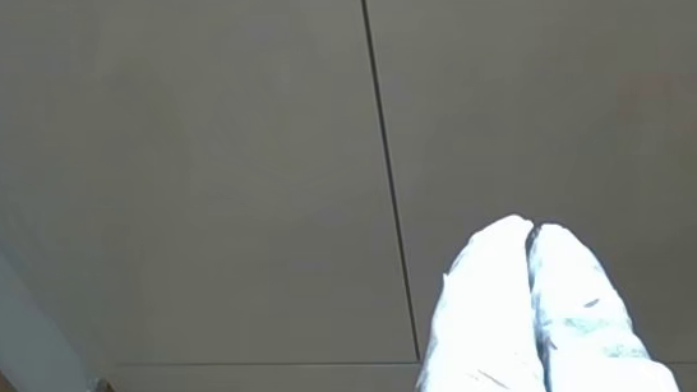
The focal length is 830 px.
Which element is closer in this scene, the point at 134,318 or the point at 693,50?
the point at 693,50

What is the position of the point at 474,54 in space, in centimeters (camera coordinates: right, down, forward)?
(12.6, -13.7, 82.7)

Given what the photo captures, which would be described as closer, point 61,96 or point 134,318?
point 61,96

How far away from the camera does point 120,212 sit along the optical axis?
1.05m

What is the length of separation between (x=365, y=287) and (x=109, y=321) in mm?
385

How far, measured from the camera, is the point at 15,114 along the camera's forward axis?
0.95 meters

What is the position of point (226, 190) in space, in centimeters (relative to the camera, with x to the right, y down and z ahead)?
(-13.9, -0.3, 101.0)

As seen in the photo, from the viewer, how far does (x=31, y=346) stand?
118.2 cm

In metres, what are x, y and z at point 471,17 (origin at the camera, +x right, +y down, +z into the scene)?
(0.119, -0.167, 0.801)

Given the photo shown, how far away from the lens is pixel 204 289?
115.1 centimetres

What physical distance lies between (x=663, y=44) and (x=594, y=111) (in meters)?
0.10

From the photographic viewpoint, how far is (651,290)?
3.392 ft

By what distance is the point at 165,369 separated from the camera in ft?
4.29

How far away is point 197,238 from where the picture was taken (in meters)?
1.08

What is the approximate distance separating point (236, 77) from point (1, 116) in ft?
0.88

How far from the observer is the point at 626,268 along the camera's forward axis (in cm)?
100.4

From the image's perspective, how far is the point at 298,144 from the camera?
3.096 ft

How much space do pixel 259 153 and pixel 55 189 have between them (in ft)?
0.85

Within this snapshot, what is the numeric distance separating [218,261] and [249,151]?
0.671ft

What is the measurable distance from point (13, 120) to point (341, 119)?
355 mm
